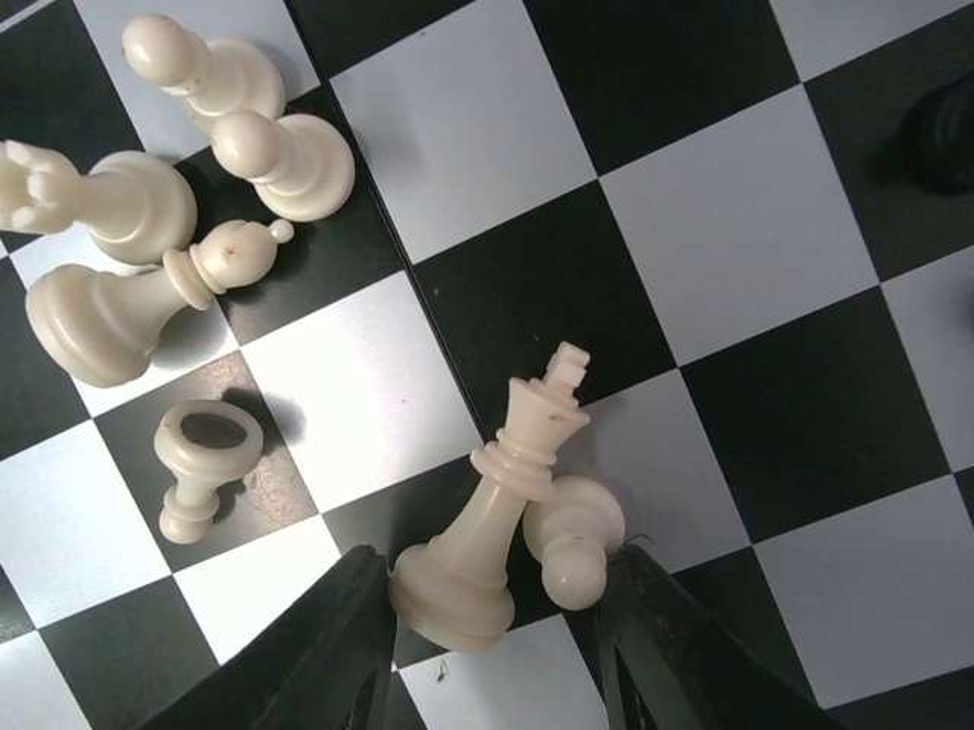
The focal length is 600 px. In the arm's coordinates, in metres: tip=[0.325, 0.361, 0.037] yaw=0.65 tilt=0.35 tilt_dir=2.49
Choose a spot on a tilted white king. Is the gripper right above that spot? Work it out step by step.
Tilted white king: at (502, 525)
Where the gripper would land: (494, 575)
Error right in the image ≈ 0.002 m
Error up in the image ≈ 0.012 m
Image right, in the arm's axes = (cos(yaw), sin(yaw)) = (cos(0.65), sin(0.65)) = (0.796, 0.605)
Image up, in the arm's axes = (-sin(yaw), cos(yaw)) = (-0.605, 0.796)
Move = error right × image right + error up × image up = 0.002 × (0.796, 0.605) + 0.012 × (-0.605, 0.796) = (-0.006, 0.011) m
Goal = tip + move = (0.325, 0.361) + (-0.006, 0.011) = (0.319, 0.372) m
Length of the move = √((-0.006)² + 0.011²) = 0.013 m
Lined up (within 0.02 m)? 0.013 < 0.02, so yes
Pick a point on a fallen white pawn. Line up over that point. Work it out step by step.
Fallen white pawn: at (577, 539)
Where the gripper would land: (494, 575)
Error right in the image ≈ 0.012 m
Error up in the image ≈ 0.011 m
Image right, in the arm's axes = (cos(yaw), sin(yaw)) = (cos(0.65), sin(0.65)) = (0.796, 0.605)
Image up, in the arm's axes = (-sin(yaw), cos(yaw)) = (-0.605, 0.796)
Move = error right × image right + error up × image up = 0.012 × (0.796, 0.605) + 0.011 × (-0.605, 0.796) = (0.003, 0.016) m
Goal = tip + move = (0.325, 0.361) + (0.003, 0.016) = (0.328, 0.377) m
Length of the move = √(0.003² + 0.016²) = 0.016 m
Lined up before the move (within 0.02 m)? 0.016 < 0.02, so yes
